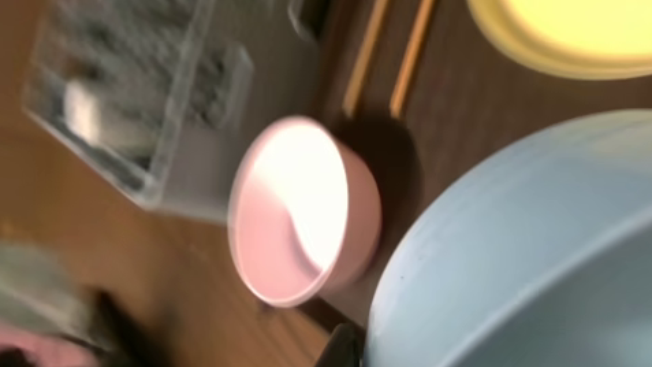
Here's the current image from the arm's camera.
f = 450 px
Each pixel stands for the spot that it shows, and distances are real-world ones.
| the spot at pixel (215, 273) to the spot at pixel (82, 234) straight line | 17 inches. |
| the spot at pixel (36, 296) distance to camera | 37 inches. |
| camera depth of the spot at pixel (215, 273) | 17 inches. |
